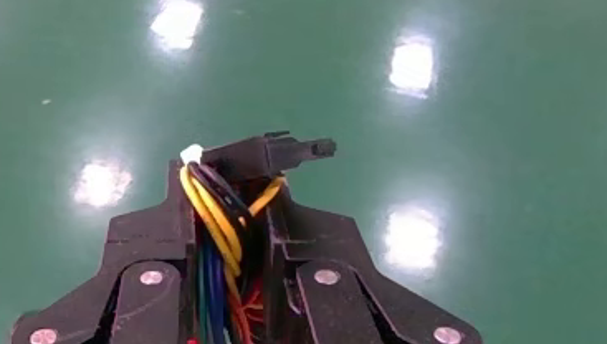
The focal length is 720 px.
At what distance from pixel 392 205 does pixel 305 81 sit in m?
0.469

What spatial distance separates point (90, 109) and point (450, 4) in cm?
121.5

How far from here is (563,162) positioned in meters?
1.901

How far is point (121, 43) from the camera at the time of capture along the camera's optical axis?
1974 millimetres

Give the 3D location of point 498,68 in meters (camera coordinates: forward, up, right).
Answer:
(2.159, 0.290, 0.534)

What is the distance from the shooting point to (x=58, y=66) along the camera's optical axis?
1.858m

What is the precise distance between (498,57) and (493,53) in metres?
0.017

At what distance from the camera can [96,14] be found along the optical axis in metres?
2.058

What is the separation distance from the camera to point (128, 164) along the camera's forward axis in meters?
1.654

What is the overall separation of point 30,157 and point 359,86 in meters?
0.893

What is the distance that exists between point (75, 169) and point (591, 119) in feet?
4.408

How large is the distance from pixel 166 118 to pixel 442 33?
91.3 cm

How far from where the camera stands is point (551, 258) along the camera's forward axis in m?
1.664

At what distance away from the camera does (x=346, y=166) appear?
1.771 meters

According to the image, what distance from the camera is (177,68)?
193.4 centimetres

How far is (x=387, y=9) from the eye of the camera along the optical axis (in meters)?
2.302

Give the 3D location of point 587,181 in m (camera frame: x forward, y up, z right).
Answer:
(1.868, -0.023, 0.666)

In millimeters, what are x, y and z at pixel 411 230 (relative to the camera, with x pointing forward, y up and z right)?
(1659, -131, 228)
